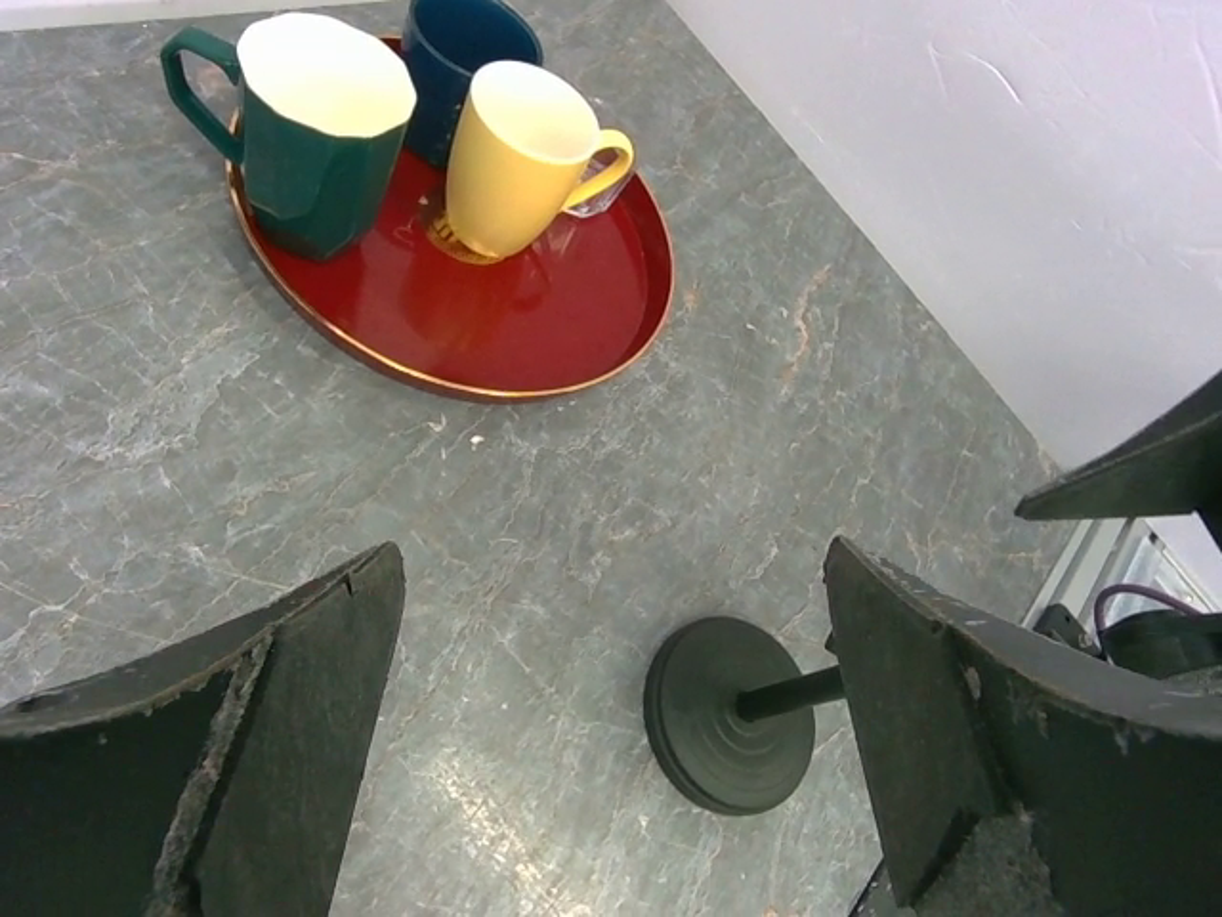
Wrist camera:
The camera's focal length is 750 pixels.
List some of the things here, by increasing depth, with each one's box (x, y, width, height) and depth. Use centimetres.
- dark green mug: [160, 13, 256, 247], 36.1 cm
- black round stand: [643, 617, 201, 199], 42.5 cm
- yellow mug: [445, 59, 189, 199], 43.1 cm
- dark blue mug: [401, 0, 141, 168], 50.2 cm
- red round tray: [227, 151, 447, 250], 52.7 cm

